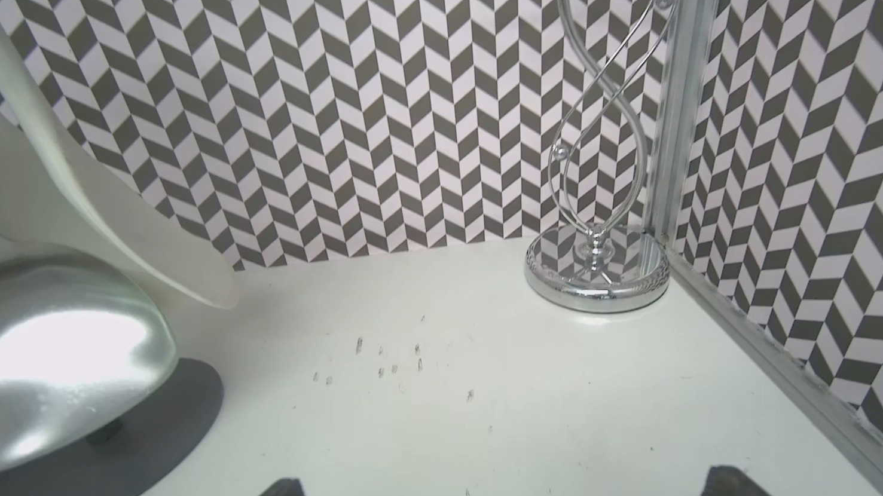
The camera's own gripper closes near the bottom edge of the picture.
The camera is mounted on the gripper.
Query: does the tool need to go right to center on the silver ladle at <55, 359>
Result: no
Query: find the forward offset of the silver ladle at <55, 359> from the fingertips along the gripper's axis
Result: It's 0.098 m.
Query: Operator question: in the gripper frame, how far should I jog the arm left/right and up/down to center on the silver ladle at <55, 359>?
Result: It's 0.217 m to the left and 0.046 m down in the gripper's frame.
